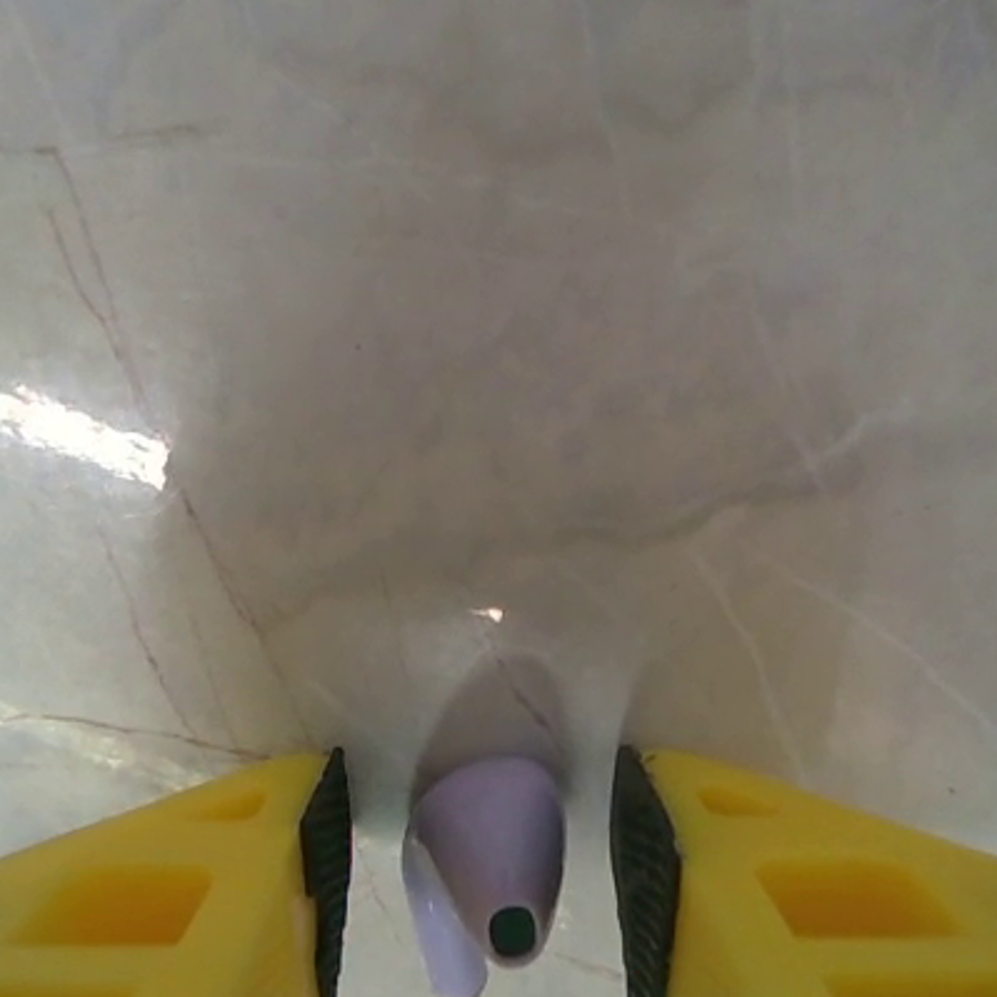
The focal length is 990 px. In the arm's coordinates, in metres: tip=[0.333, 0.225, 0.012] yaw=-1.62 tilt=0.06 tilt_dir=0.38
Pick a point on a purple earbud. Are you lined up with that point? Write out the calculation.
Purple earbud: pixel (486, 833)
Going straight down, the gripper lands at: (478, 803)
Gap right in the picture ≈ 0.000 m
Gap up in the picture ≈ 0.002 m
Picture right, in the arm's axes = (cos(yaw), sin(yaw)) = (cos(-1.62), sin(-1.62)) = (-0.049, -0.999)
Picture up, in the arm's axes = (-sin(yaw), cos(yaw)) = (0.999, -0.049)
Move = gap right × picture right + gap up × picture up = 0.000 × (-0.049, -0.999) + 0.002 × (0.999, -0.049) = (0.002, 0.000) m
Target = tip + move = (0.333, 0.225) + (0.002, 0.000) = (0.335, 0.225) m
Distance to move = √(0.002² + 0.000²) = 0.002 m
Lined up (within 0.02 m)? 0.002 < 0.02, so yes
